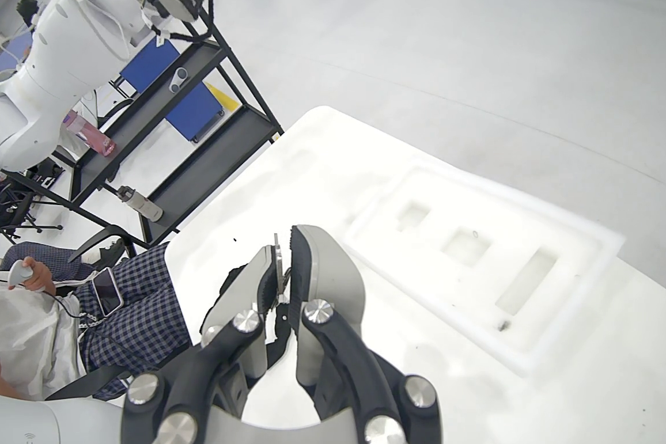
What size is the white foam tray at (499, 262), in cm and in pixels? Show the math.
Real size ≈ 31.0 cm
Edges: (392, 182), (575, 309)
Size in the image = √((575 - 392)² + (309 - 182)²) = 223 px
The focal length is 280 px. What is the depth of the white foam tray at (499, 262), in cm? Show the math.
Distance = focal length × real size / size in the image = 280 × 31.0 / 223 = 38.9 cm
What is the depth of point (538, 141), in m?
0.978
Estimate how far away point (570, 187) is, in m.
0.862
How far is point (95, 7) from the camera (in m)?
0.302
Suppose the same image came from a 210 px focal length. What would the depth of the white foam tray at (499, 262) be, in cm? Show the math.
Distance = focal length × real size / size in the image = 210 × 31.0 / 223 = 29.2 cm
